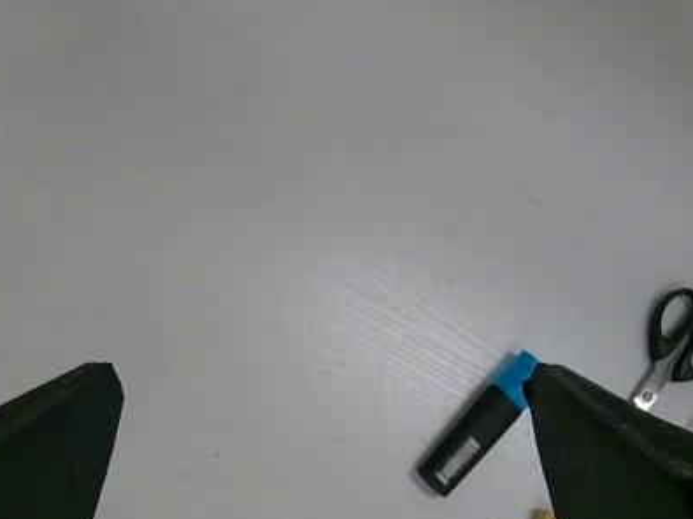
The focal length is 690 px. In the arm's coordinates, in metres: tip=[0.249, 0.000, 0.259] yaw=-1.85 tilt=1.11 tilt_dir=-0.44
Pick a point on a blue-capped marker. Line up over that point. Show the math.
Blue-capped marker: pixel (476, 425)
Spot straight below the gripper: (209, 416)
Error right in the picture ≈ 0.159 m
Error up in the picture ≈ -0.006 m
Picture right, in the arm's axes = (cos(yaw), sin(yaw)) = (cos(-1.85), sin(-1.85)) = (-0.276, -0.961)
Picture up, in the arm's axes = (-sin(yaw), cos(yaw)) = (0.961, -0.276)
Move = error right * picture right + error up * picture up = 0.159 * (-0.276, -0.961) + (-0.006) * (0.961, -0.276) = (-0.050, -0.151) m
Target = tip + move = (0.249, 0.000) + (-0.050, -0.151) = (0.199, -0.151) m
Length of the move = sqrt((-0.050)^2 + (-0.151)^2) = 0.159 m
Lined up before moving (within 0.02 m)? 0.159 >= 0.02, so no
